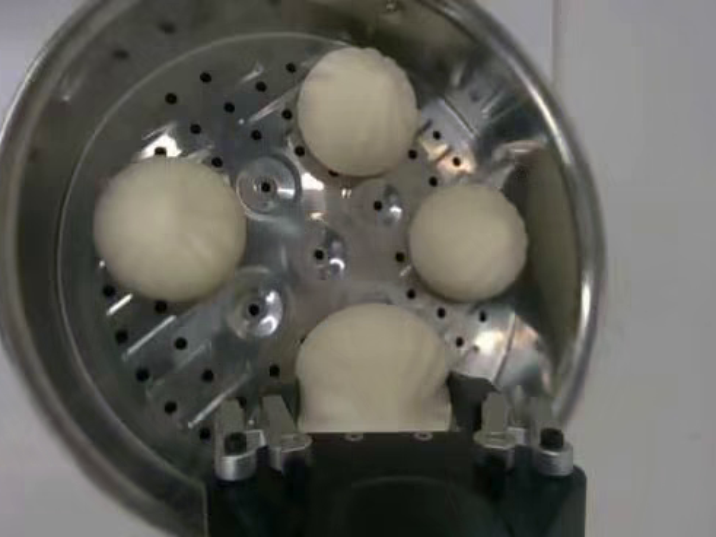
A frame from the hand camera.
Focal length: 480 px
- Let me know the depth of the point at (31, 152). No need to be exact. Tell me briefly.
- Maybe 8 inches.
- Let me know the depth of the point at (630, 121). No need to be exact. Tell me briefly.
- Maybe 19 inches.
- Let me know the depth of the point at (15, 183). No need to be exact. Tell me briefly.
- Maybe 7 inches.
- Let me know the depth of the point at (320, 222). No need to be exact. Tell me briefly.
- Maybe 12 inches.
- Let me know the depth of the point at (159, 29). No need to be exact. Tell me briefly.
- Maybe 10 inches.
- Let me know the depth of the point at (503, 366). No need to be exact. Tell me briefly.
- Maybe 12 inches.
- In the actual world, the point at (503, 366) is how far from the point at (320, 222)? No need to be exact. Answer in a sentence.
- It's about 6 inches.
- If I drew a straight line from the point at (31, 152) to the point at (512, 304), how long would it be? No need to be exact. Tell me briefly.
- Close to 10 inches.
